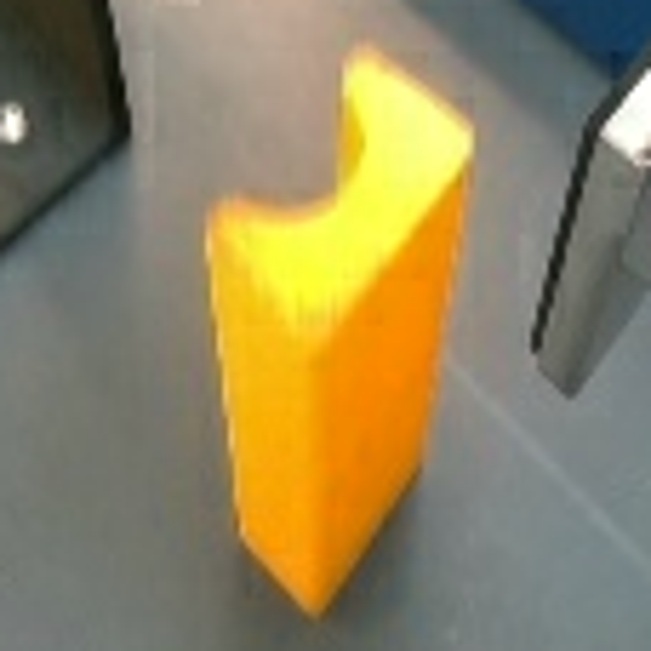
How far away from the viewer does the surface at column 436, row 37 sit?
325 mm
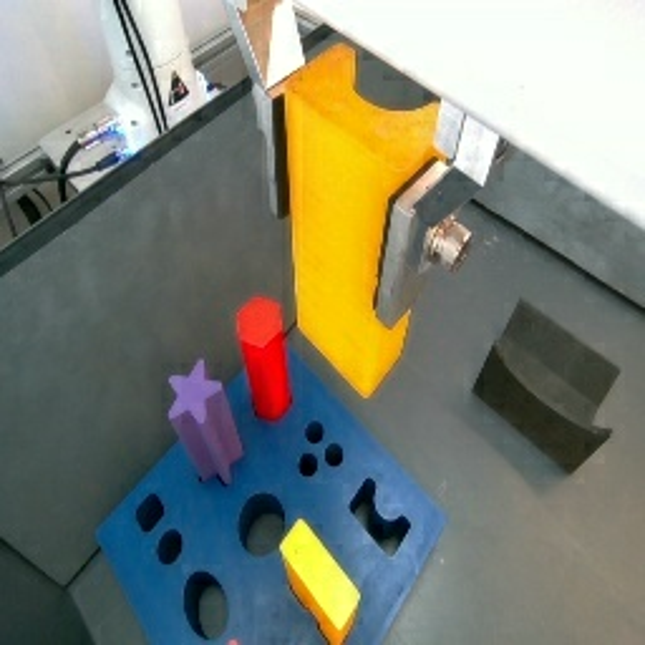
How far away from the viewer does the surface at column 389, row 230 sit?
118 mm
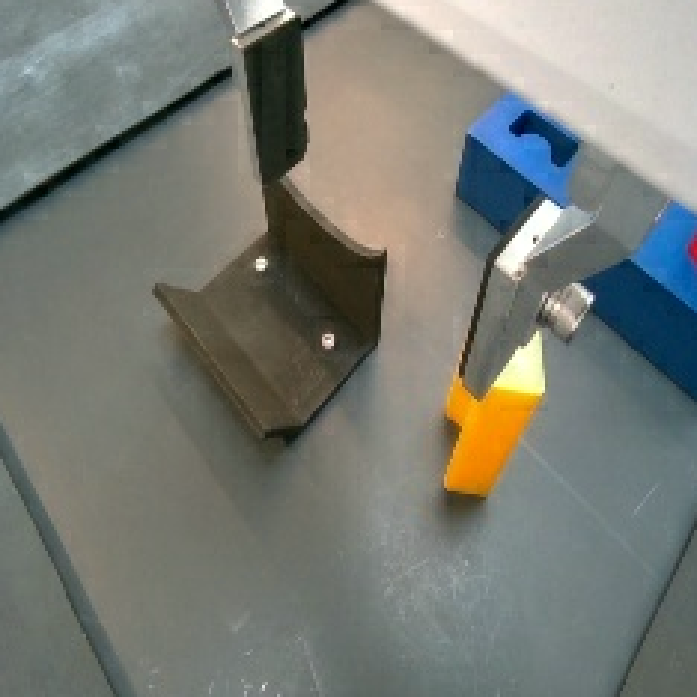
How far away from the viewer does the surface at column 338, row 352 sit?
332 mm
